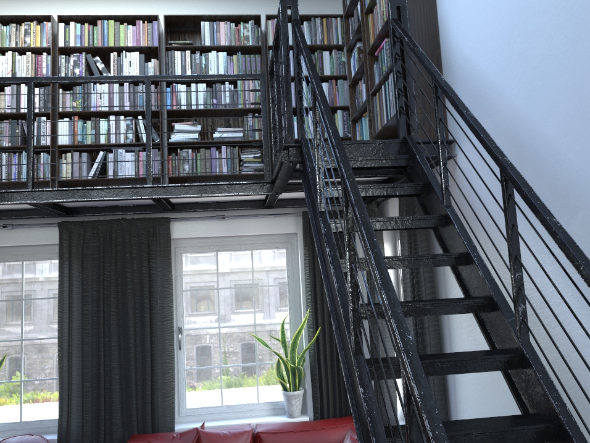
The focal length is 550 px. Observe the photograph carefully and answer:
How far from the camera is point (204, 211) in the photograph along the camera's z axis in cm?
489

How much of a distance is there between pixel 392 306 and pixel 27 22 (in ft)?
15.0

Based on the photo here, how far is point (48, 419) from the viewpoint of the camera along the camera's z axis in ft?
15.5

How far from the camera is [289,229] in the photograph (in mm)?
4956

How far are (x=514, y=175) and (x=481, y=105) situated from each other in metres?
0.97

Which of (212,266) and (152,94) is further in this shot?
(212,266)

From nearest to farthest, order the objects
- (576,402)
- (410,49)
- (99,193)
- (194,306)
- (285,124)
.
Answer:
(576,402) < (410,49) < (285,124) < (99,193) < (194,306)

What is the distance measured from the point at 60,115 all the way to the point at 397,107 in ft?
10.0

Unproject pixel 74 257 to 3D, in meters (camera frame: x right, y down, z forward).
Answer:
(-1.86, 0.30, 4.62)

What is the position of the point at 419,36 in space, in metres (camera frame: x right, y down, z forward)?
(0.72, -1.07, 3.12)

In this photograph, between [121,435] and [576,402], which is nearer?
[576,402]

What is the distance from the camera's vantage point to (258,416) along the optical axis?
4.89 m

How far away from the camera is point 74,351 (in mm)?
4553

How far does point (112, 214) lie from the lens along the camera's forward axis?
15.5ft

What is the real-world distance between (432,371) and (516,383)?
1.05 ft

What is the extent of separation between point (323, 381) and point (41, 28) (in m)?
3.87

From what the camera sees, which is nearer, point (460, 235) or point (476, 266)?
point (476, 266)

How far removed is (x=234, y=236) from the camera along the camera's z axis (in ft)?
16.5

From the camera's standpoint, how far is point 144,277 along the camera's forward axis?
466cm

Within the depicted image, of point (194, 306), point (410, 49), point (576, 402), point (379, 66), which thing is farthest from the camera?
point (194, 306)

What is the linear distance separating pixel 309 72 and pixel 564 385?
164cm

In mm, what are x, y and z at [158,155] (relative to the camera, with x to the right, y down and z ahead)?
(-1157, -562, 4630)

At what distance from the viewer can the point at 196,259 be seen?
499 cm
